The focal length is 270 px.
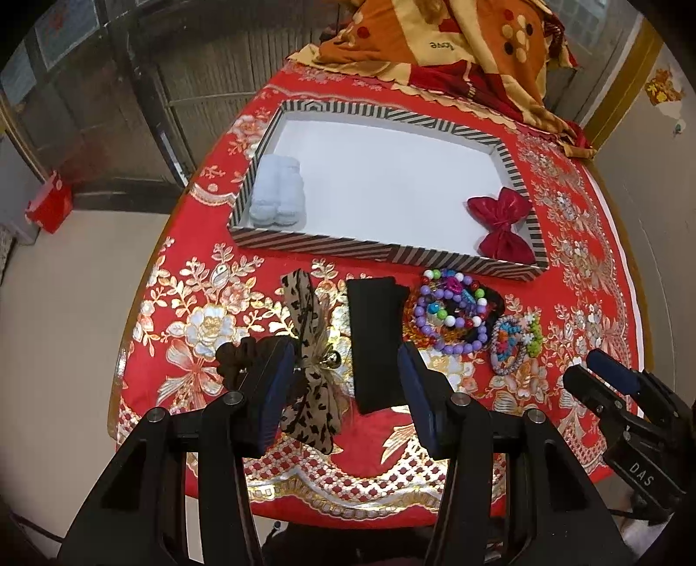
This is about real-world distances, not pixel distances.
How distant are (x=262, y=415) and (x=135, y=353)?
0.212 metres

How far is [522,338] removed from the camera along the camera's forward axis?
0.736 feet

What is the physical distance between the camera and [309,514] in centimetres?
16.0

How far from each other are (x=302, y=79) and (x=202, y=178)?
31.4 centimetres

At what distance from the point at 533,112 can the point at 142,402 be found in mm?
845

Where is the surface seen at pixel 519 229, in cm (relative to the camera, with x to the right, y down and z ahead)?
(22.0, -7.0, 28.1)

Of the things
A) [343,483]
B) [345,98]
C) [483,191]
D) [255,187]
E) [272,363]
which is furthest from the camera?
[345,98]

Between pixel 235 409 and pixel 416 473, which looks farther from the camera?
pixel 416 473

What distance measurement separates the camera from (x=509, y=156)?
11.78 inches

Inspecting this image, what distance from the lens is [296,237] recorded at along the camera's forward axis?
22.3cm

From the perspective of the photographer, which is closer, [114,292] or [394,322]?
[394,322]

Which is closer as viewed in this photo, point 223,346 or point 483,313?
point 223,346

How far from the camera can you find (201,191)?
0.262 m

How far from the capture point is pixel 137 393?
0.181m

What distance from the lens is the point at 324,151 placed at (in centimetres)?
31.0

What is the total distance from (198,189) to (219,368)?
7.90 inches

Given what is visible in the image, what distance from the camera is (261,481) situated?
0.561 feet

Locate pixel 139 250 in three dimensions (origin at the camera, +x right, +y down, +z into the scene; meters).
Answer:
(-1.096, -0.183, 1.118)

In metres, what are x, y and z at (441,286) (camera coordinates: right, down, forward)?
(0.091, 0.002, 0.240)

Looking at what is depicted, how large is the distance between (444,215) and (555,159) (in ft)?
1.325

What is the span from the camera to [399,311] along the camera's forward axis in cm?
21.4

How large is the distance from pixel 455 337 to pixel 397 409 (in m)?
0.080

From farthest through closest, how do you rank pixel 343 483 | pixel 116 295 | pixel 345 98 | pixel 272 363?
pixel 116 295 > pixel 345 98 > pixel 343 483 > pixel 272 363
